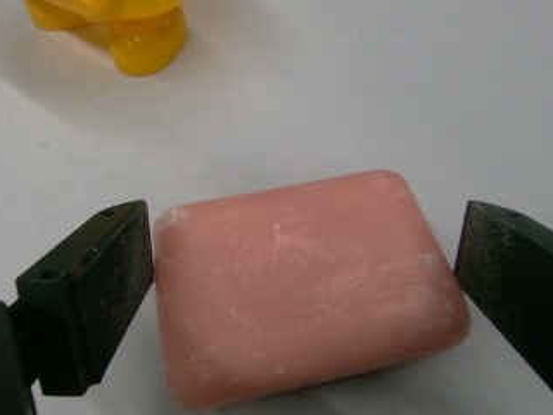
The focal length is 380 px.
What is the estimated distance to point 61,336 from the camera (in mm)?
63

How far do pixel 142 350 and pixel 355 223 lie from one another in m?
0.076

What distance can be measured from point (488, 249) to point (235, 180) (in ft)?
0.293

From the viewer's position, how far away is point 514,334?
78mm

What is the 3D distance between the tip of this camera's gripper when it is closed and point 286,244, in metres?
0.027

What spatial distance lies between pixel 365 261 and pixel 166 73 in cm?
13.6

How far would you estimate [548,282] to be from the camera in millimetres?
70

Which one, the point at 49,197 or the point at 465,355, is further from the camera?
the point at 49,197

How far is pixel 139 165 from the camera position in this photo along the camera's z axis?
0.483 ft

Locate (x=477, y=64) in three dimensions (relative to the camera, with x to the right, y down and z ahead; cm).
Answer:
(9.7, -6.9, 18.1)

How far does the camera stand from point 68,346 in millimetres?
63

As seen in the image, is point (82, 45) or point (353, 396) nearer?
point (353, 396)

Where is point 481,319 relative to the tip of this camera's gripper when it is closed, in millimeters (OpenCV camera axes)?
(57, 29, 6)

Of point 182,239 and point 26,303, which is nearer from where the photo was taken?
point 26,303

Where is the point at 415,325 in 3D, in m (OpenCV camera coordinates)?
(0.029, 0.025, 0.079)

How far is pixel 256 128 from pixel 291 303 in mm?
95

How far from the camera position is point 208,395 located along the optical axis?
0.075 metres

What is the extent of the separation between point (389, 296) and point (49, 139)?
0.146 meters

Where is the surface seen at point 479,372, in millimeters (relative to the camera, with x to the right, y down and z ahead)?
(61, 49, 112)

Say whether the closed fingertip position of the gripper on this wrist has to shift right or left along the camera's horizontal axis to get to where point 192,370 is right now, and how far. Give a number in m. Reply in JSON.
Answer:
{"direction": "left", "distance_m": 0.024}

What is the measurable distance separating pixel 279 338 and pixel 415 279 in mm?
32

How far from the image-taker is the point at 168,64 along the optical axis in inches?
6.92

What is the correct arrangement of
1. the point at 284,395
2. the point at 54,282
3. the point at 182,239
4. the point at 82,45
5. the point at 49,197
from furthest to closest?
the point at 82,45 → the point at 49,197 → the point at 284,395 → the point at 182,239 → the point at 54,282

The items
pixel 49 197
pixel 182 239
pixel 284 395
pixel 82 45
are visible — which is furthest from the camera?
pixel 82 45

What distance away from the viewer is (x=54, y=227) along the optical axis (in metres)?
0.133

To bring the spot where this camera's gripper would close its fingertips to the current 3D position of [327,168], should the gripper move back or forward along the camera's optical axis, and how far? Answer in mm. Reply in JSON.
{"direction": "forward", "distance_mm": 36}

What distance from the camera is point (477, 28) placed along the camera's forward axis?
0.640 feet
